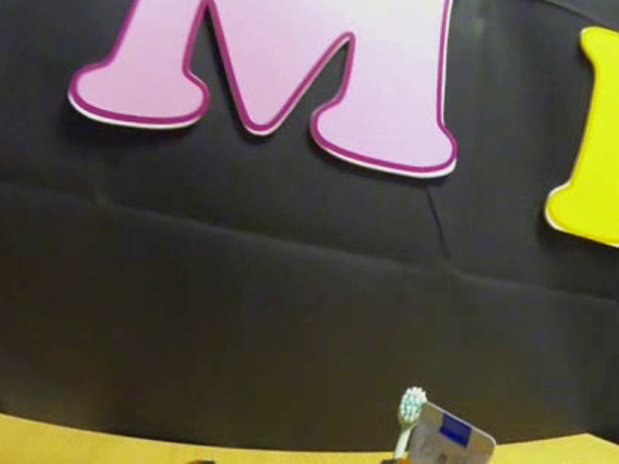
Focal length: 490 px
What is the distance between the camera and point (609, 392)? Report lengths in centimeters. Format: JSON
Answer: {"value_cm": 52.1}
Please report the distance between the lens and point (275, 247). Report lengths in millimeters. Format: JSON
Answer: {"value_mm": 427}
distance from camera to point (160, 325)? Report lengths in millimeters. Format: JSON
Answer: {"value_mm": 407}
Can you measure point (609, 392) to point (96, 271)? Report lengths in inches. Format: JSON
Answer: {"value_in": 25.0}
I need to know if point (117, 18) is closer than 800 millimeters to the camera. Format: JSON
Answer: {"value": true}
